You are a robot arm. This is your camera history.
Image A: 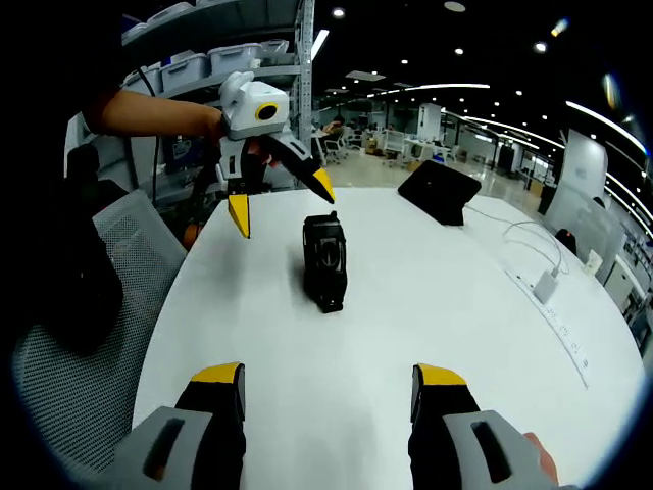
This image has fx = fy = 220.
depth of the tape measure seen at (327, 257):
0.233 meters
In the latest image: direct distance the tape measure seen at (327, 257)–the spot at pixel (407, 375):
0.151 meters
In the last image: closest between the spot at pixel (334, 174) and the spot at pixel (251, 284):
the spot at pixel (251, 284)
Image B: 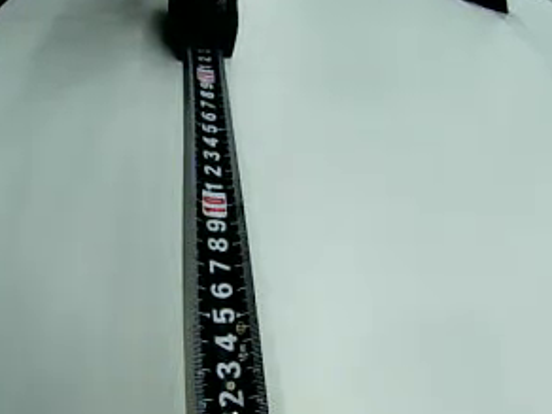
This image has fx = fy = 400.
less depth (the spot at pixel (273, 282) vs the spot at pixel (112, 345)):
the spot at pixel (112, 345)
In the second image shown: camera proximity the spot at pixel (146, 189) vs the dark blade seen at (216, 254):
the dark blade seen at (216, 254)
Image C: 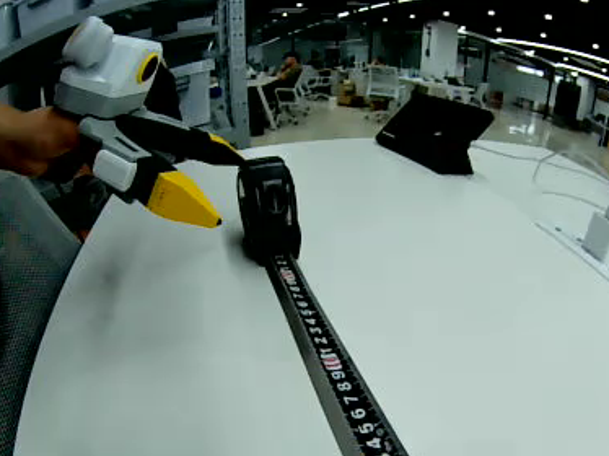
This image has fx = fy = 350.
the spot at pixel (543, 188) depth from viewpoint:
0.527 meters
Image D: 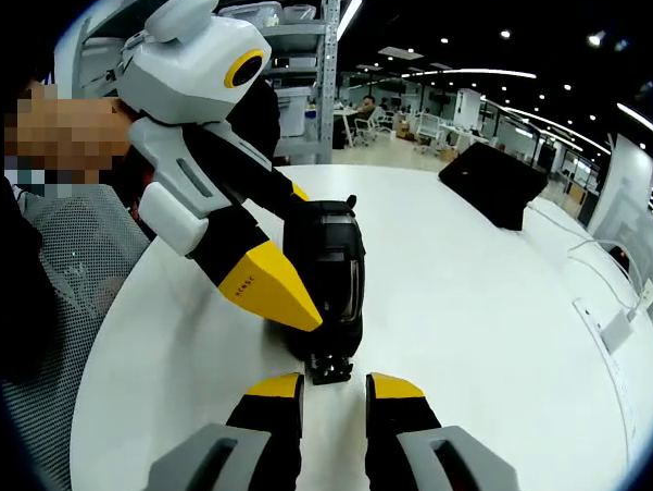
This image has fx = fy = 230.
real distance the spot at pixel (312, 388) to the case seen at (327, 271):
0.080 meters
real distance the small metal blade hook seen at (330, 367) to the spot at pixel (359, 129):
4.290 meters
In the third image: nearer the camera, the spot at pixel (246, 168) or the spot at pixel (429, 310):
the spot at pixel (429, 310)
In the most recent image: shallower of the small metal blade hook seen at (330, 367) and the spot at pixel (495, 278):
the small metal blade hook seen at (330, 367)
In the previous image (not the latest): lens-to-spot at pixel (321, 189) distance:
0.466 meters
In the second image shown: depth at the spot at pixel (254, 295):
0.152 meters
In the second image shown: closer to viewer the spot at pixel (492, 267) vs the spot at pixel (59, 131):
the spot at pixel (492, 267)
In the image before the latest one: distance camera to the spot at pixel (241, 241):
0.352 meters
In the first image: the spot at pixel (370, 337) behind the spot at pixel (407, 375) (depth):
0.040 meters
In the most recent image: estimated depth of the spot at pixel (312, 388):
0.130 meters
